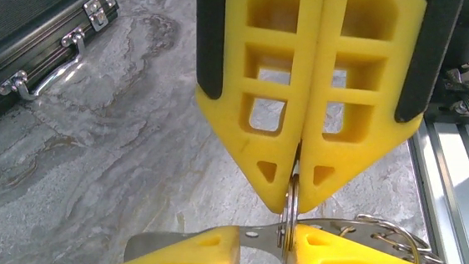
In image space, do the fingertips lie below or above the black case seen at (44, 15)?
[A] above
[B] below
B
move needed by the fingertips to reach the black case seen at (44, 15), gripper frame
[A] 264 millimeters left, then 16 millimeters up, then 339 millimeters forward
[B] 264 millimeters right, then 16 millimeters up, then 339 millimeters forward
A
